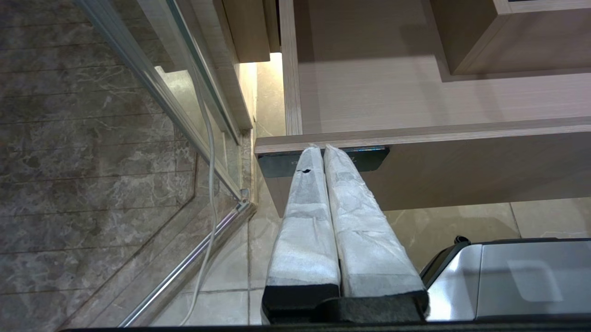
Now find how far the spot at [435, 84] is from the spot at [256, 206]. In centimetres, please.
Answer: ~41.6 centimeters
In the actual world, the spot at [104, 99] is how far from the spot at [278, 164]? In centimetres, please.
Answer: ~70.0 centimeters
Kindly provide the distance between the spot at [56, 174] and the spot at [75, 104]. In centimetres, please.
Answer: ~18.5 centimeters
Find which of the spot at [278, 164] and the spot at [56, 174] lies farther from the camera.
Answer: the spot at [56, 174]
Give me the depth of the spot at [176, 266]. In centimetres, please.
Answer: ~58.0 centimeters
Find out if the spot at [104, 99] is farther than 40 centimeters from the camera
Return a boolean.
Answer: true
